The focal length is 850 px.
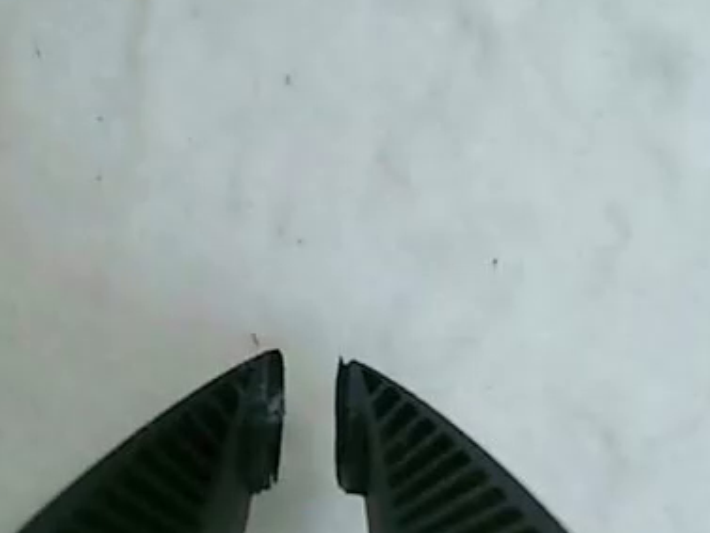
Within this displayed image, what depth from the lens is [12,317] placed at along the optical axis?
0.148 m

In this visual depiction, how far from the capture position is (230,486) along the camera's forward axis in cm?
11.0

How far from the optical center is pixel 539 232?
0.151 m

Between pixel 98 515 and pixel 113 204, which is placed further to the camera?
pixel 113 204

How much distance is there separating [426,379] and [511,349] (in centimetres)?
1.6

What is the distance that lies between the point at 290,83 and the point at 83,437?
72mm

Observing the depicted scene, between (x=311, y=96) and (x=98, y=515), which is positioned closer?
(x=98, y=515)

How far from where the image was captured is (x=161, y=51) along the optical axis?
153mm

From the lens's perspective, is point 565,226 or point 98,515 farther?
point 565,226

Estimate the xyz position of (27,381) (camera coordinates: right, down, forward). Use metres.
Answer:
(-0.057, 0.020, 0.147)

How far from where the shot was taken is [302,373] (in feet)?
0.485

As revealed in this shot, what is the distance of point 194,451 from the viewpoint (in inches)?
4.46

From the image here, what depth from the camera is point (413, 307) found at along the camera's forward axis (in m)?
0.150

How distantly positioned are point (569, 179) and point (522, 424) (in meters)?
0.044

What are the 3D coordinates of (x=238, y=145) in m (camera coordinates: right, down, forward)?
(-0.021, -0.021, 0.152)

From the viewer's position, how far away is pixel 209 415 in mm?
120

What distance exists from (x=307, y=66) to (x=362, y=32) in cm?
1.2

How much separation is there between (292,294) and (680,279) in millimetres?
69

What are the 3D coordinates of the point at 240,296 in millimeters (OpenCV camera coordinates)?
(-20, 5, 149)

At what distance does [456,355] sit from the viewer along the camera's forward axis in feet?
0.489
